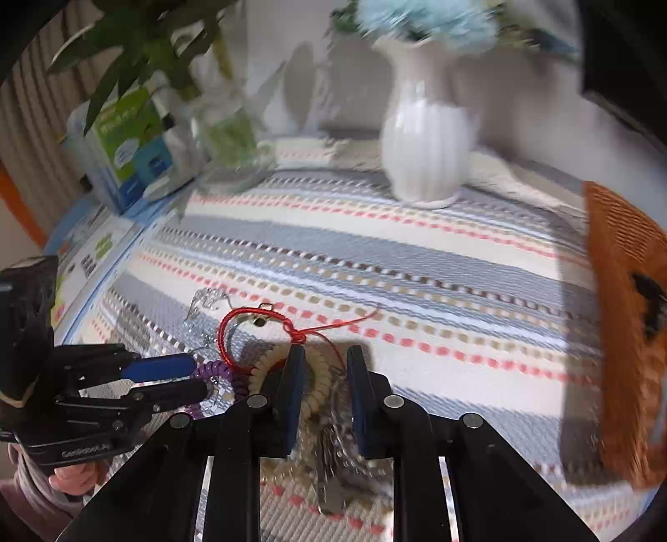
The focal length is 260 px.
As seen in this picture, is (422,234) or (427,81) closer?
(427,81)

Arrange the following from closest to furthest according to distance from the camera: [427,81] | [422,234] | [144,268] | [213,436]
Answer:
[213,436] → [427,81] → [422,234] → [144,268]

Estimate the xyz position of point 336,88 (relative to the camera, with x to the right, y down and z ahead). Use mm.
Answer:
(11, -280, 289)

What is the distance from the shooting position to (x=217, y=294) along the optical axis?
0.222 m

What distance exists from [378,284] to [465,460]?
0.156 metres

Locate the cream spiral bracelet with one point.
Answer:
[316,383]

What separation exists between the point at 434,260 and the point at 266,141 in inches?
11.34

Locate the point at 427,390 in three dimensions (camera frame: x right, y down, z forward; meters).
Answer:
(0.062, 0.066, 0.143)

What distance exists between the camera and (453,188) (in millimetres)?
219

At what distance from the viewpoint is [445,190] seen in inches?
8.60

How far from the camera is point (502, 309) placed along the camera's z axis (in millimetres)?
164

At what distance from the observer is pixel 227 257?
0.252 m

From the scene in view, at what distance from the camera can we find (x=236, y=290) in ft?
0.728

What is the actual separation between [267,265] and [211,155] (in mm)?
204

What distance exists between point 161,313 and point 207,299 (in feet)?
0.196

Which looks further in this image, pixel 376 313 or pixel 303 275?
pixel 303 275

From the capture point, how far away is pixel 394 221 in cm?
24.2

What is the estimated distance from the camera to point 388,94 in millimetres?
269
